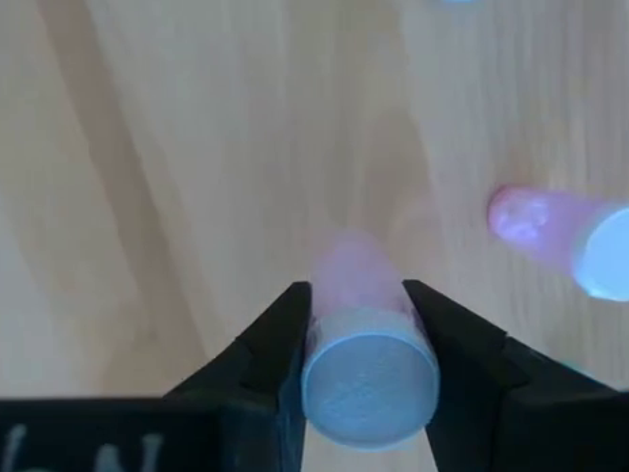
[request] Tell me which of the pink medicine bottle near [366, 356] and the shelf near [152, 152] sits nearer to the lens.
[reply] the pink medicine bottle
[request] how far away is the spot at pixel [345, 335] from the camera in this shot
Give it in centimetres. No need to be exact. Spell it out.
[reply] eight centimetres
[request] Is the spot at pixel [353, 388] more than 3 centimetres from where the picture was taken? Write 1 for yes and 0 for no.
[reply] 1
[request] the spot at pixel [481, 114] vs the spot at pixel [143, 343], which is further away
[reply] the spot at pixel [143, 343]
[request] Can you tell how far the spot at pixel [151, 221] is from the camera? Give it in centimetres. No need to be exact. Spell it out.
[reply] twenty-one centimetres
